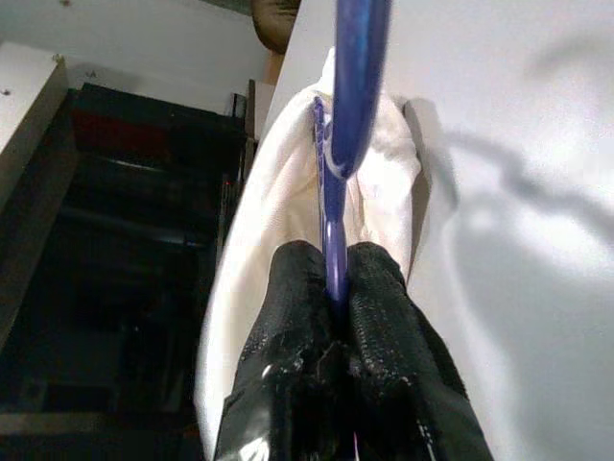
Input: How far away from the viewer does the point at (530,131) sit?
Output: The range from the camera to the point at (530,131) is 6.0 inches.
Input: Depth-wise, which is further back, the point at (378,343) or the point at (541,275)?
Output: Given the point at (378,343) and the point at (541,275), the farther one from the lens is the point at (541,275).
Input: Which of these is closer to the viewer: the point at (495,355) or the point at (592,130)?
Output: Of the point at (495,355) and the point at (592,130), the shallower in depth is the point at (592,130).
Input: Is the point at (607,245) in front of the point at (507,329), as seen from the camera? (Y/N)
Output: Y.
Input: Work out how far the point at (541,275) is from the point at (378,343).
Output: A straight line from the point at (541,275) to the point at (378,343) would be 4.2 inches long.
